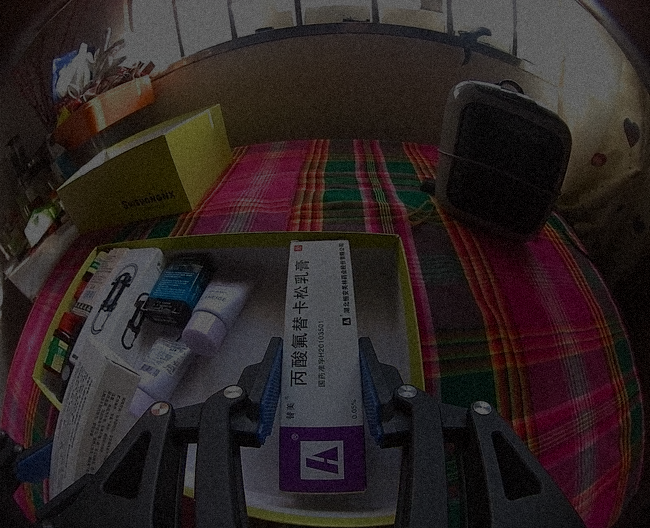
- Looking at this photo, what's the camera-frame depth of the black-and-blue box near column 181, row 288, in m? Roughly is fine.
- 0.15 meters
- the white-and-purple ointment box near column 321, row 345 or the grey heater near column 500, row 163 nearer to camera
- The white-and-purple ointment box
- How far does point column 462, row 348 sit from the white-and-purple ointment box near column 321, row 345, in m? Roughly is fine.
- 0.09 meters
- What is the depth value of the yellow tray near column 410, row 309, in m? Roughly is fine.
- 0.12 meters
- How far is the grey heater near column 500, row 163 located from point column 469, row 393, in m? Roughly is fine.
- 0.17 meters
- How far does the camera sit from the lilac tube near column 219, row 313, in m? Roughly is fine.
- 0.13 meters
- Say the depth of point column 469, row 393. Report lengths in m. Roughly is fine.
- 0.11 meters
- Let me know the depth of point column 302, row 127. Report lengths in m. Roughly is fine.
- 0.43 meters
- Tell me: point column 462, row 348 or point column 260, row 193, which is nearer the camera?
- Point column 462, row 348
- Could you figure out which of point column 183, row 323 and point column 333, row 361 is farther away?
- Point column 183, row 323
